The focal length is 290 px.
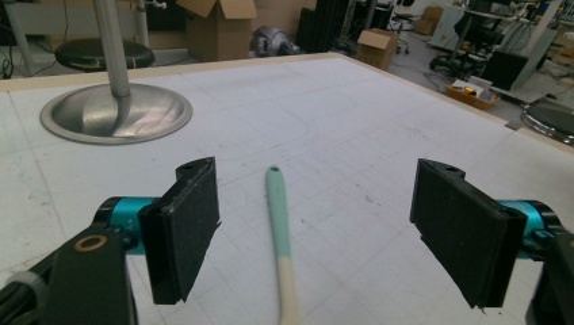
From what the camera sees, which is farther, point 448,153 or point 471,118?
point 471,118

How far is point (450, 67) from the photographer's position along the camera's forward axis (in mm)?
3458

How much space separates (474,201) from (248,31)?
7.834 ft

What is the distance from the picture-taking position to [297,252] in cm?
21.1

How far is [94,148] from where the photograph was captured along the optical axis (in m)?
0.270

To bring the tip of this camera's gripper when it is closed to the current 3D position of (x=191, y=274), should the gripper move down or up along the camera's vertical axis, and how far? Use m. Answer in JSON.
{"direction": "down", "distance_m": 0.021}

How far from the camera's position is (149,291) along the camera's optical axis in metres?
0.171

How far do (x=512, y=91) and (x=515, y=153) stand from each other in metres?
3.319

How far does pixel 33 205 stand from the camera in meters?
0.207

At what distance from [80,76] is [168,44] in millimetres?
2428

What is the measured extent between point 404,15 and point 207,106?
14.879 ft

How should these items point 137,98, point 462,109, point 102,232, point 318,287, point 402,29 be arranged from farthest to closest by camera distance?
point 402,29 → point 462,109 → point 137,98 → point 318,287 → point 102,232

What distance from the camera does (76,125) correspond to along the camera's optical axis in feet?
0.938

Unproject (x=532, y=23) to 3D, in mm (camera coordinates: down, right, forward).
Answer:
(-1411, 2500, 2971)

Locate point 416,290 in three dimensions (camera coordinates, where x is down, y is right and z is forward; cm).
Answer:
(8.8, 8.8, 19.9)

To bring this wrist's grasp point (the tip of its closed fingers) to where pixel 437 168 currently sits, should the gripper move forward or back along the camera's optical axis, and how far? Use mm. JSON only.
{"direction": "back", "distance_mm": 22}

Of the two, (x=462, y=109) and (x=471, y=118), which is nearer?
(x=471, y=118)

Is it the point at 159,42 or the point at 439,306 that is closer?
the point at 439,306

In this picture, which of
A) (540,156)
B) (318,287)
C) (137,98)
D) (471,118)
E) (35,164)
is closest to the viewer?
(318,287)

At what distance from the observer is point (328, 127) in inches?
14.93

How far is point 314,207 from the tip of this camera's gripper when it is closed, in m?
0.142

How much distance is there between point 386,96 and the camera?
0.514 meters

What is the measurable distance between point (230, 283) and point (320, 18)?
145.0 cm

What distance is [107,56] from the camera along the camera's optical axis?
11.51 inches

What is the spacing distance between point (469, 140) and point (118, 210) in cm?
46.3

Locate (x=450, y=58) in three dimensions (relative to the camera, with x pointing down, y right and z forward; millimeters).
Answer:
(-1286, 2028, 3632)

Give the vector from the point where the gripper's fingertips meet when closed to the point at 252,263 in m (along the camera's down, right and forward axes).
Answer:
(0.060, -0.033, 0.084)
